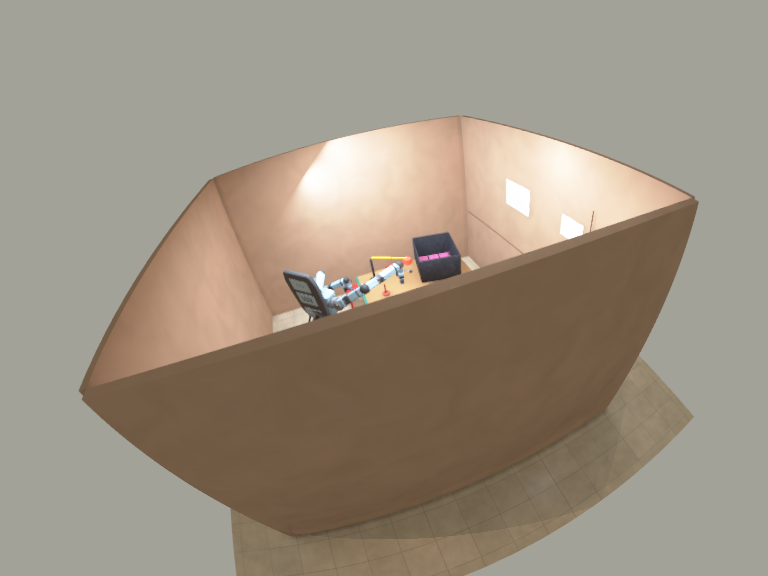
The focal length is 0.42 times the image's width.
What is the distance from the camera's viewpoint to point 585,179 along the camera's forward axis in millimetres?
2263

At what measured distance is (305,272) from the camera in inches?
182.59

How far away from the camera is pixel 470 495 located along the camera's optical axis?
2.375m

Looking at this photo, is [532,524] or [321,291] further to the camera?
[321,291]

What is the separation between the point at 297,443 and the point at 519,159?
10.930 feet

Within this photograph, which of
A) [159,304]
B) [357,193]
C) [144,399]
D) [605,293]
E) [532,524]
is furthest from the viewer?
[357,193]

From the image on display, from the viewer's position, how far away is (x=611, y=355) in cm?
184.7

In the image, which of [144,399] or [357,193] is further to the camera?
[357,193]

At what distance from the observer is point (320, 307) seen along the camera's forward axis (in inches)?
125.79

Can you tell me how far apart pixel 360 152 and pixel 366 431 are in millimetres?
3484

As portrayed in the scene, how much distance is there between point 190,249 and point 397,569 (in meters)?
3.269

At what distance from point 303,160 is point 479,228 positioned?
2.693 meters

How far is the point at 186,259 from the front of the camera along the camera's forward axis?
2318 millimetres

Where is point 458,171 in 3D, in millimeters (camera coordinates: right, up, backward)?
(1093, 1709, -4397)

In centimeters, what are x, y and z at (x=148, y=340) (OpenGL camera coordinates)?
(-137.2, -30.6, -149.7)

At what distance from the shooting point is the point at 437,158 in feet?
13.785

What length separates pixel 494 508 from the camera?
2224 millimetres

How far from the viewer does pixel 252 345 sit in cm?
96.5

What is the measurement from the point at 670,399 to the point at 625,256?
2.801 m

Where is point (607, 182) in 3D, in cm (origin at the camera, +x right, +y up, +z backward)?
(178.8, 84.4, -203.0)

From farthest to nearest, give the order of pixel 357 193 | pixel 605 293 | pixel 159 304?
pixel 357 193
pixel 159 304
pixel 605 293

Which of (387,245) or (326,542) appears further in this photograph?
(387,245)

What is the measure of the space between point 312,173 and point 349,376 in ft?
11.037
